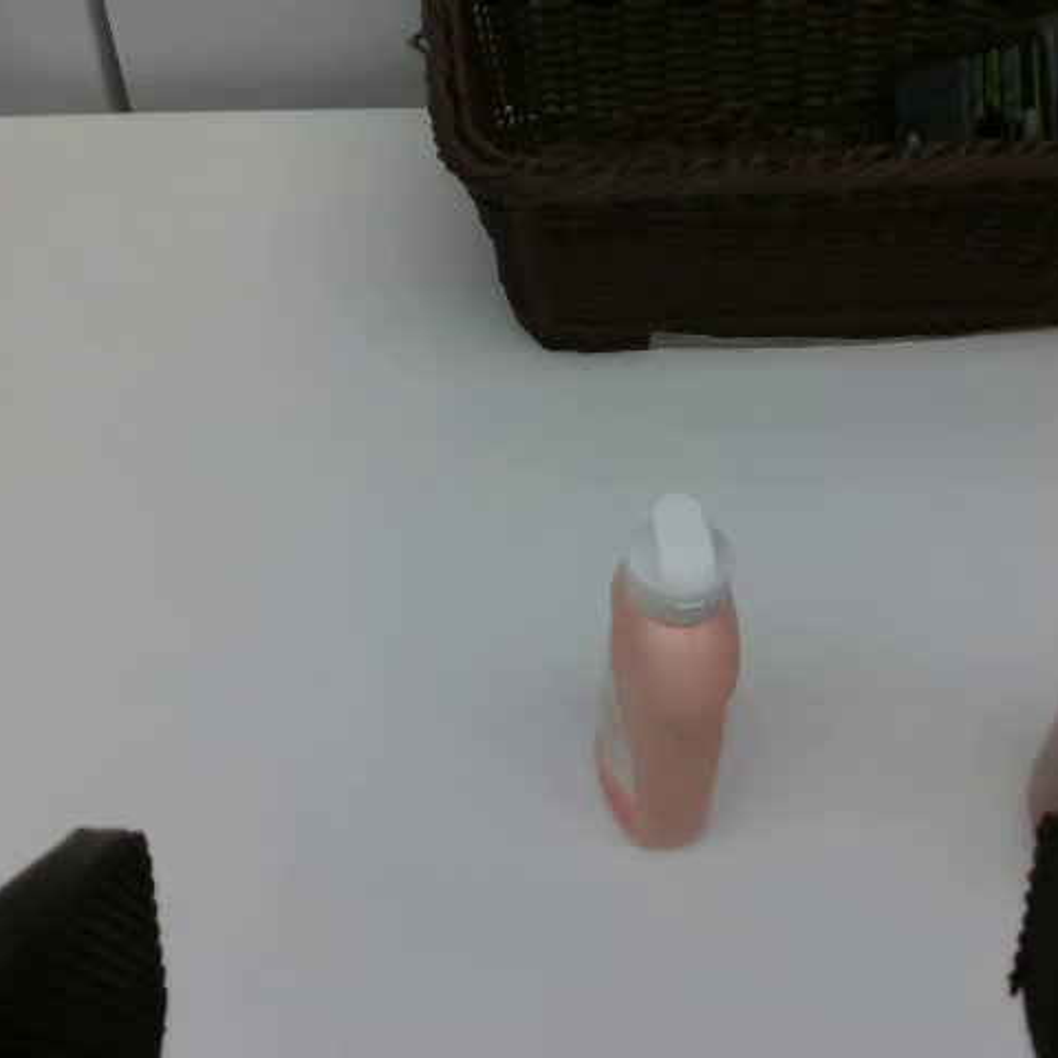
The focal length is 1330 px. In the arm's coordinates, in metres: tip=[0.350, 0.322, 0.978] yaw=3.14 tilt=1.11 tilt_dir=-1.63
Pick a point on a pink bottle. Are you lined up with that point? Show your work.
Pink bottle: pixel (673, 706)
Spot straight below the gripper: below the image
Offset right in the image ~ 0.046 m
Offset up in the image ~ 0.132 m
Image right, in the arm's axes = (cos(yaw), sin(yaw)) = (cos(3.14), sin(3.14)) = (-1.000, 0.002)
Image up, in the arm's axes = (-sin(yaw), cos(yaw)) = (-0.002, -1.000)
Move = offset right * image right + offset up * image up = 0.046 * (-1.000, 0.002) + 0.132 * (-0.002, -1.000) = (-0.046, -0.132) m
Goal = tip + move = (0.350, 0.322) + (-0.046, -0.132) = (0.304, 0.190) m
Length of the move = sqrt((-0.046)**2 + (-0.132)**2) = 0.140 m
Lined up (within 0.02 m)? 0.140 >= 0.02, so no
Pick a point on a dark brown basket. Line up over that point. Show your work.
Dark brown basket: pixel (807, 265)
Spot straight below the gripper: below the image
Offset right in the image ~ 0.113 m
Offset up in the image ~ 0.339 m
Image right, in the arm's axes = (cos(yaw), sin(yaw)) = (cos(3.14), sin(3.14)) = (-1.000, 0.002)
Image up, in the arm's axes = (-sin(yaw), cos(yaw)) = (-0.002, -1.000)
Move = offset right * image right + offset up * image up = 0.113 * (-1.000, 0.002) + 0.339 * (-0.002, -1.000) = (-0.114, -0.339) m
Goal = tip + move = (0.350, 0.322) + (-0.114, -0.339) = (0.236, -0.017) m
Length of the move = sqrt((-0.114)**2 + (-0.339)**2) = 0.358 m
Lined up to begin with (within 0.02 m)? 0.358 >= 0.02, so no
